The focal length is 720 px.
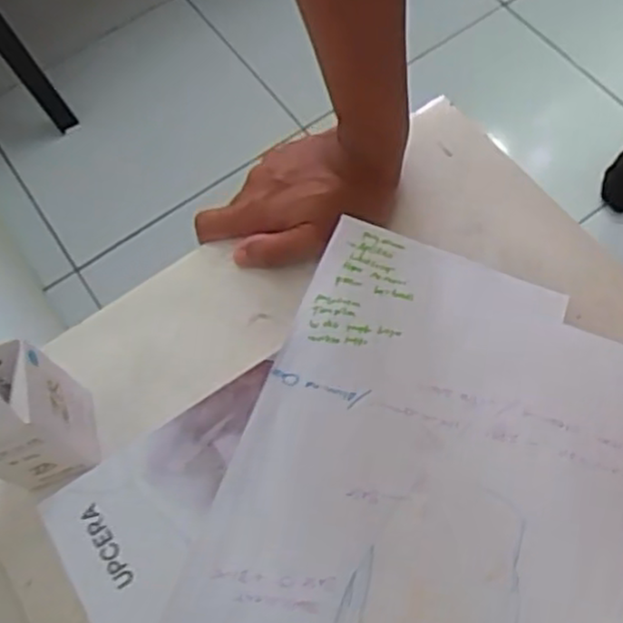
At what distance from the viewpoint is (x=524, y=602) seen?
31.2 centimetres

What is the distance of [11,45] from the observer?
1088 mm

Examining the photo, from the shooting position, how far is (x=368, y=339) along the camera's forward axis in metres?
0.394

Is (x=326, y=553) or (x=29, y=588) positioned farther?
(x=29, y=588)

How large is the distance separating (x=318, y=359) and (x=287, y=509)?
0.269 ft

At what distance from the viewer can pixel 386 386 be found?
0.378m

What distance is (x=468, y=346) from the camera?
1.277 feet

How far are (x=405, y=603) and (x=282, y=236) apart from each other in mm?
236

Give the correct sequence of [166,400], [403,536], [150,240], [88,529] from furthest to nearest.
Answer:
[150,240] → [166,400] → [88,529] → [403,536]

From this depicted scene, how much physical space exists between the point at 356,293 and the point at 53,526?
0.199m

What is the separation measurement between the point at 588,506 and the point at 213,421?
19.9cm

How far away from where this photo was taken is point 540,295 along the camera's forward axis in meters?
0.410

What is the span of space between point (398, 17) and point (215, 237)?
180mm

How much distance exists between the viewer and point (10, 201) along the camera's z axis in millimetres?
1159

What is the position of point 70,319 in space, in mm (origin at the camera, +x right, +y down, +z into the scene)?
(-332, 15, 1075)

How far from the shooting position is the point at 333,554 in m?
0.346

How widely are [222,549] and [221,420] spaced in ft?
0.225

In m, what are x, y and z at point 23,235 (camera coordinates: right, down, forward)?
(-0.412, -0.106, 1.135)

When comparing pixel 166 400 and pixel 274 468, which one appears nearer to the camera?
pixel 274 468

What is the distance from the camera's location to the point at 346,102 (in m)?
0.424

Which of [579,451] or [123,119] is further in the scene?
[123,119]

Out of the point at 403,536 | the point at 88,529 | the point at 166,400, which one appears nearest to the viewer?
the point at 403,536

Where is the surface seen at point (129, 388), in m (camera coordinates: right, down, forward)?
(-0.108, 0.048, 0.453)
